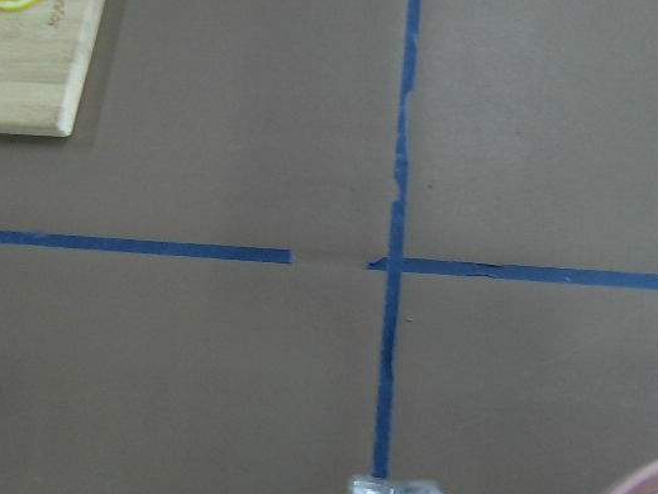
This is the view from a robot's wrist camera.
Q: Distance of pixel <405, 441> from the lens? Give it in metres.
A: 0.370
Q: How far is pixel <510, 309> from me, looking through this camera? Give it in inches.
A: 15.0
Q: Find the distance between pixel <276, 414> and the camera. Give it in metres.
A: 0.383
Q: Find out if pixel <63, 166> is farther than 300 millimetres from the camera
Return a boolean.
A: true
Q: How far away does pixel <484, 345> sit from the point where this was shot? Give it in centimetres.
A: 37.8
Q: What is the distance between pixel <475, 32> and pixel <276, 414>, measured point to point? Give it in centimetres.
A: 31.2
